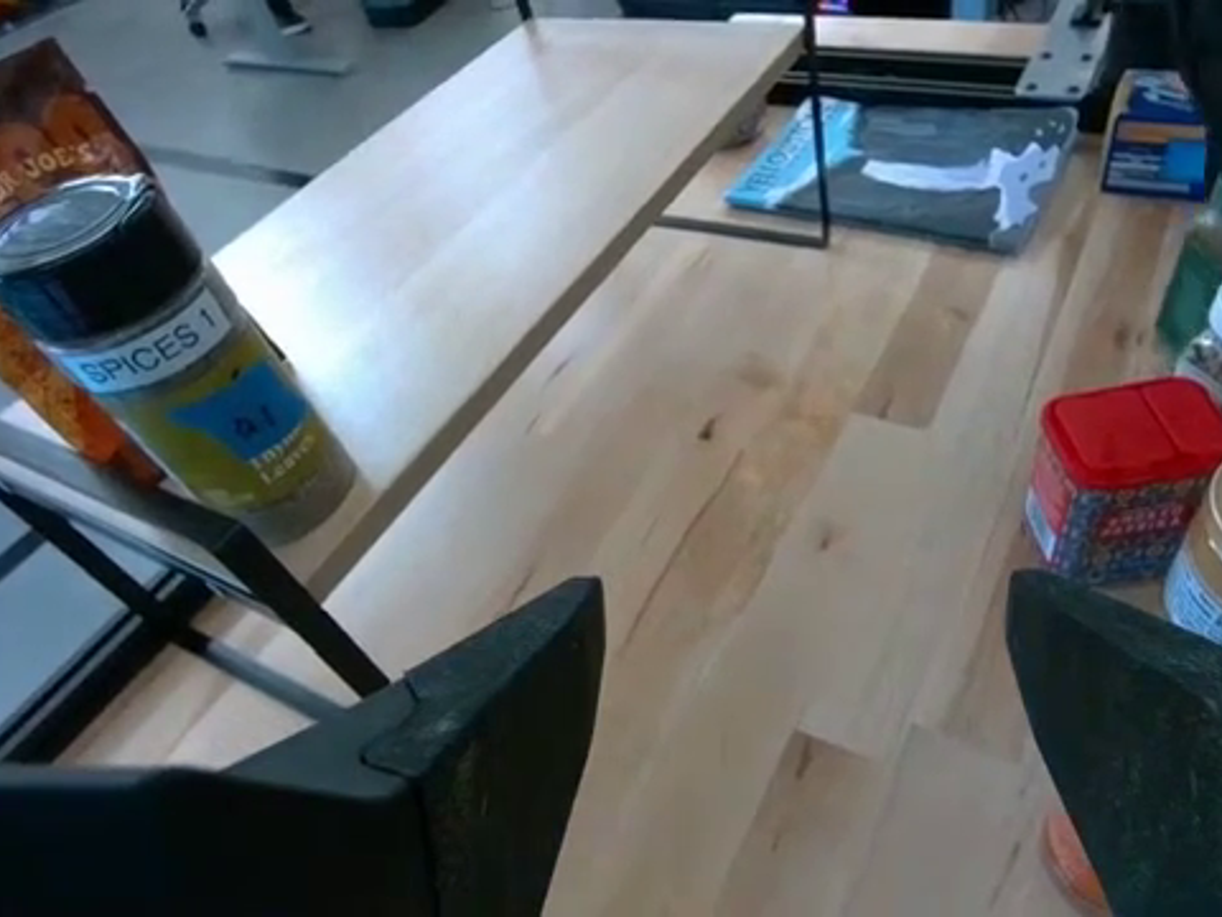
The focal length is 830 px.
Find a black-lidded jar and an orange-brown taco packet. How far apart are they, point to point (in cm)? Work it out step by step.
Black-lidded jar: at (95, 271), depth ≈ 18.7 cm
Orange-brown taco packet: at (11, 131), depth ≈ 23.3 cm
Offset in the image plane ≈ 7.8 cm
Depth offset = 23.3 − 18.7 = 4.6 cm
Distance = √(offset in the image plane² + depth offset²) = √(7.8² + 4.6²) = 9.1 cm
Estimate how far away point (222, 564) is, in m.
0.221
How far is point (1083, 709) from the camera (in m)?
0.086
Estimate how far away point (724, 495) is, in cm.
43.5
